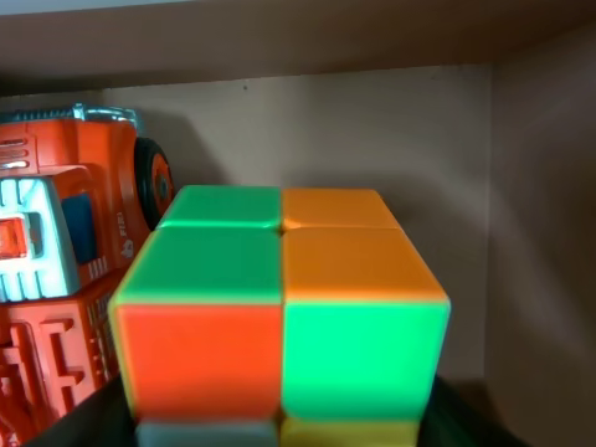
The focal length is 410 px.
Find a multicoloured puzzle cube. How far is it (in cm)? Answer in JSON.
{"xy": [278, 304], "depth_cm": 5.7}
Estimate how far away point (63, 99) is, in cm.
14.1
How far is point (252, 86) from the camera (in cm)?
14.7
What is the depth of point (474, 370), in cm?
16.9
